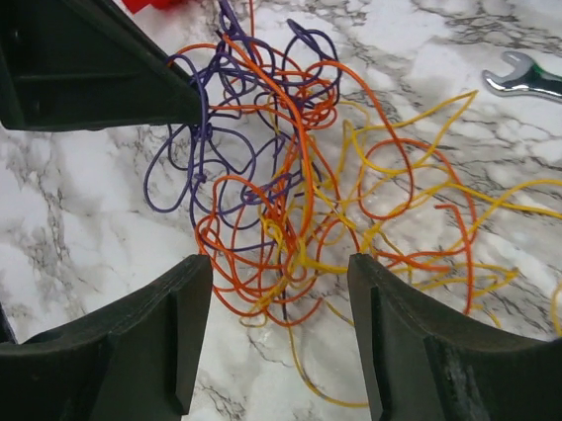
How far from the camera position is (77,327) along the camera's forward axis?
0.263 ft

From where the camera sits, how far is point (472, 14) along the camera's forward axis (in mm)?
228

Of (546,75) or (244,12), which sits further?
(244,12)

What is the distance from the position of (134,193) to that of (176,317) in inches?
8.89

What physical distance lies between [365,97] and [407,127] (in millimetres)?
36

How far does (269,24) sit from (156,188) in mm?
154

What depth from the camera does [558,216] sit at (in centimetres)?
17.7

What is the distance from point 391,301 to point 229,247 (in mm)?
172

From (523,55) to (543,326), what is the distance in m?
0.141

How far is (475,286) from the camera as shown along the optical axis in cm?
18.3

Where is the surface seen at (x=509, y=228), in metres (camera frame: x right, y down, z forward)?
(0.111, 0.009, 0.184)

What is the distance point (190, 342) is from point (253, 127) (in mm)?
186

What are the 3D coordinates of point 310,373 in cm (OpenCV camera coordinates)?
(1.6, 8.7, 20.6)

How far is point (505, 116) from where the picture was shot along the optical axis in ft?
0.661

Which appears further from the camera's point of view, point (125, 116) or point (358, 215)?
point (358, 215)

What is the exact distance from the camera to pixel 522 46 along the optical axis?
8.20 inches

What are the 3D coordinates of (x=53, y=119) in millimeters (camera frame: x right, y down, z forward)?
(-105, -42, 182)

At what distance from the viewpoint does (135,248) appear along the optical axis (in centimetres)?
28.9

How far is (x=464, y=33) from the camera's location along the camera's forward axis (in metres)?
0.227

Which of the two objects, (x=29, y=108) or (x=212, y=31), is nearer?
(x=29, y=108)

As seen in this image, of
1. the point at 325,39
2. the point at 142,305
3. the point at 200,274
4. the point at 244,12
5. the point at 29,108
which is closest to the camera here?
the point at 142,305

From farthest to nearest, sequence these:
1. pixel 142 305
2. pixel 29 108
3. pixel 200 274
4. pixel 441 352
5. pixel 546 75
pixel 546 75 → pixel 29 108 → pixel 200 274 → pixel 142 305 → pixel 441 352

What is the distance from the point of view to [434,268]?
19.4 cm
